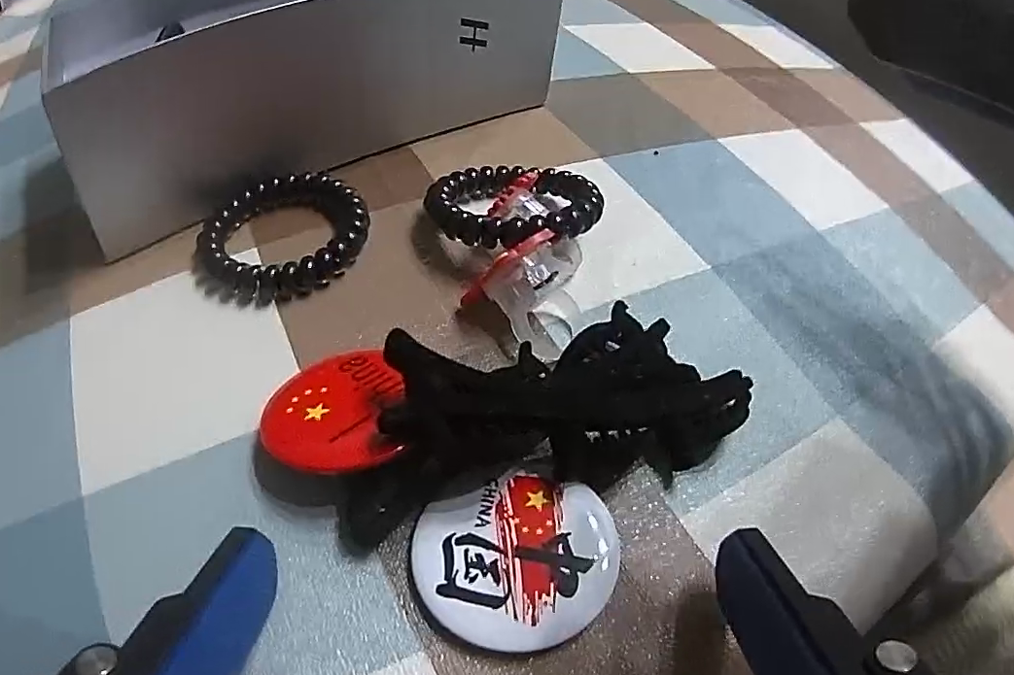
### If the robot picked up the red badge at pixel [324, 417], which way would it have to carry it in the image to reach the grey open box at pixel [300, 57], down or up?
up

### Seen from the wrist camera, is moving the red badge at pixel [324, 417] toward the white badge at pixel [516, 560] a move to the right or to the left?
right

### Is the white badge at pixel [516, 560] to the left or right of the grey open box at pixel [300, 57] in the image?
right

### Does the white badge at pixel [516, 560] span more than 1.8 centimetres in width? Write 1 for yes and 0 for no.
1

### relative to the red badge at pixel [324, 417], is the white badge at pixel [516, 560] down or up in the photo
down

